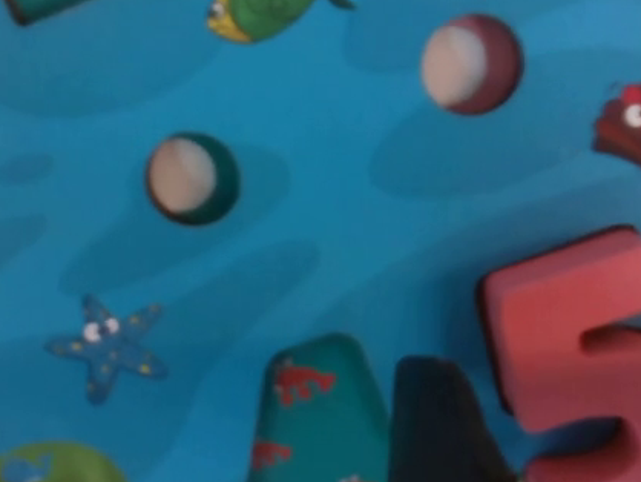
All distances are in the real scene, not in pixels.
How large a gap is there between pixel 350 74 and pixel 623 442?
2.68 inches

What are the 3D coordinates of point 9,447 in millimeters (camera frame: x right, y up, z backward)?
(-50, -33, -149)

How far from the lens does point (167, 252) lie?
142mm

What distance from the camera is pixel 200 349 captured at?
0.145m

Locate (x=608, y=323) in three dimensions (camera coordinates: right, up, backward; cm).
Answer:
(4.2, -1.2, -14.1)

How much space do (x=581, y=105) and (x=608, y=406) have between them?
0.043 meters

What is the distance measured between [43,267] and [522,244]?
0.238ft

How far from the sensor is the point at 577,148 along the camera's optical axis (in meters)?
0.138

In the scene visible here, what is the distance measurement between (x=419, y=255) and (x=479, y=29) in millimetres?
34

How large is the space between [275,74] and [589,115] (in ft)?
0.150

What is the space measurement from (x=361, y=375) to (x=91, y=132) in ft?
0.182

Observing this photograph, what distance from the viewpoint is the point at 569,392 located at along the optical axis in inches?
5.35

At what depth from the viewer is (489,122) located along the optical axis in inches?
5.40

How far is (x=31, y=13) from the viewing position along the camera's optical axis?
13.4 cm

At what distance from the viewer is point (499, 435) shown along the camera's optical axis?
0.147 metres

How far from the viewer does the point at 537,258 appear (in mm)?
139

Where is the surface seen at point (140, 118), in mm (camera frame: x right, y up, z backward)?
(-27, 18, -137)

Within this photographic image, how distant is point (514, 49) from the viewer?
0.136m
